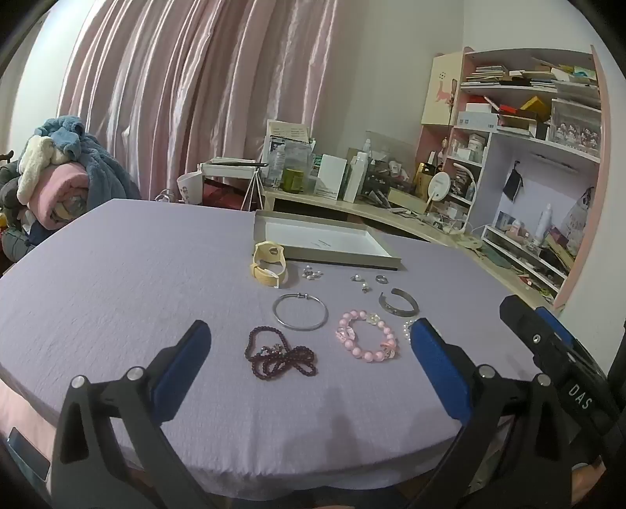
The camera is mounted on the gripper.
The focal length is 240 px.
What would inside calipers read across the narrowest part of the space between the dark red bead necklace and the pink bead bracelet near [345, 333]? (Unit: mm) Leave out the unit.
40
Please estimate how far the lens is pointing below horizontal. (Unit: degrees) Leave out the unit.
25
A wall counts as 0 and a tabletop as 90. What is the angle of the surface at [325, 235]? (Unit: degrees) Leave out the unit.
88
